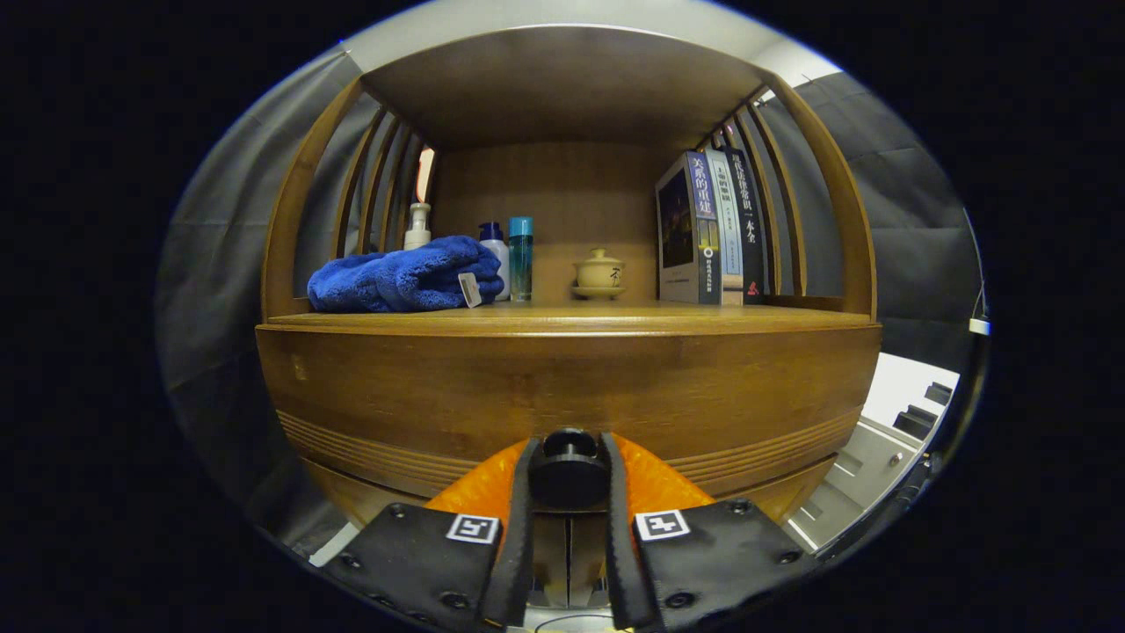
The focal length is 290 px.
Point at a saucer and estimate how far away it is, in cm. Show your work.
Pixel: (599, 293)
Edge pixels: (575, 292), (620, 293)
Span in the image = √((620 − 575)² + (293 − 292)²) = 45 px
Real span ≈ 7.1 cm
Distance from the camera = focal length × real span / span in the image = 290 × 7.1 / 45 = 45.8 cm
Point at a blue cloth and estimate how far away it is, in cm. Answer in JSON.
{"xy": [400, 280], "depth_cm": 18.1}
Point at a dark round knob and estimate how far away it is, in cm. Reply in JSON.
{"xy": [568, 476], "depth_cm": 11.1}
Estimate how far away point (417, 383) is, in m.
0.150
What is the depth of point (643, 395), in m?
0.154
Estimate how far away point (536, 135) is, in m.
0.454
